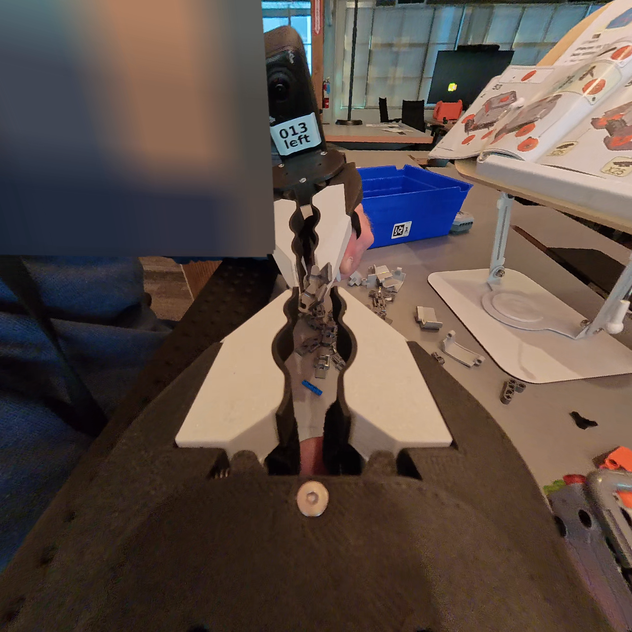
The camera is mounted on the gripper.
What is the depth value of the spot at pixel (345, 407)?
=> ~7.2 centimetres.
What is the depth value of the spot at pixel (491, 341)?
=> ~32.3 centimetres.
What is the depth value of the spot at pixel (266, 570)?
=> ~4.1 centimetres.
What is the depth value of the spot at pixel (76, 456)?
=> ~20.9 centimetres.
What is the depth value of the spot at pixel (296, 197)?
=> ~22.5 centimetres.
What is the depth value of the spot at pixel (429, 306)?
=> ~38.2 centimetres.
